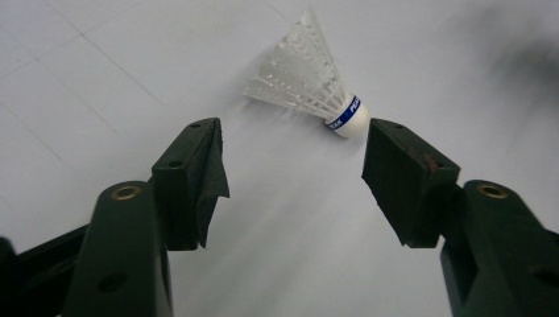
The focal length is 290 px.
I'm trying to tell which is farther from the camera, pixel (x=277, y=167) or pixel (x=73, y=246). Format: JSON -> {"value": "pixel (x=277, y=167)"}
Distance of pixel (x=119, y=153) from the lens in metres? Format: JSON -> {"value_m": 0.162}
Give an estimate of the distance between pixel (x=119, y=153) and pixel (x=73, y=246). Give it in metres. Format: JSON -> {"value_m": 0.106}
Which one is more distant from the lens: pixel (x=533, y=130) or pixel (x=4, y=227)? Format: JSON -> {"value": "pixel (x=533, y=130)"}
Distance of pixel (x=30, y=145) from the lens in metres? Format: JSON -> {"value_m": 0.153}
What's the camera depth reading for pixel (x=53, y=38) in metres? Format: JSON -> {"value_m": 0.179}
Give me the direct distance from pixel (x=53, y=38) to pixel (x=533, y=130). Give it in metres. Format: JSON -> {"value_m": 0.363}
